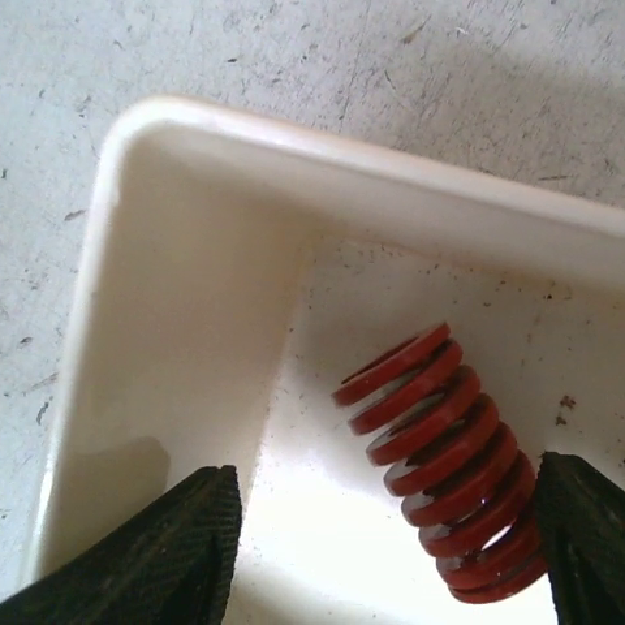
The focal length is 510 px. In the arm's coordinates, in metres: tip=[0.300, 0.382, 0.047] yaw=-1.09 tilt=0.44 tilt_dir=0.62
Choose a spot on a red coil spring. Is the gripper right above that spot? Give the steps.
Red coil spring: pixel (464, 478)
Going straight down, the gripper lands at: (382, 474)
Error right in the picture ≈ 0.016 m
Error up in the picture ≈ 0.001 m
Picture right, in the arm's axes = (cos(yaw), sin(yaw)) = (cos(-1.09), sin(-1.09)) = (0.462, -0.887)
Picture up, in the arm's axes = (-sin(yaw), cos(yaw)) = (0.887, 0.462)
Move = error right * picture right + error up * picture up = 0.016 * (0.462, -0.887) + 0.001 * (0.887, 0.462) = (0.008, -0.014) m
Goal = tip + move = (0.300, 0.382) + (0.008, -0.014) = (0.308, 0.368) m
Distance to move = sqrt(0.008^2 + (-0.014)^2) = 0.016 m
Lined up (within 0.02 m)? 0.016 < 0.02, so yes
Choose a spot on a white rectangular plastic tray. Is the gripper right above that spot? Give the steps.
White rectangular plastic tray: pixel (565, 283)
Going straight down, the gripper lands at: (382, 474)
Error right in the picture ≈ 0.043 m
Error up in the picture ≈ 0.039 m
Picture right, in the arm's axes = (cos(yaw), sin(yaw)) = (cos(-1.09), sin(-1.09)) = (0.462, -0.887)
Picture up, in the arm's axes = (-sin(yaw), cos(yaw)) = (0.887, 0.462)
Move = error right * picture right + error up * picture up = 0.043 * (0.462, -0.887) + 0.039 * (0.887, 0.462) = (0.054, -0.020) m
Goal = tip + move = (0.300, 0.382) + (0.054, -0.020) = (0.354, 0.362) m
Distance to move = sqrt(0.054^2 + (-0.020)^2) = 0.058 m
Lined up (within 0.02 m)? 0.058 >= 0.02, so no
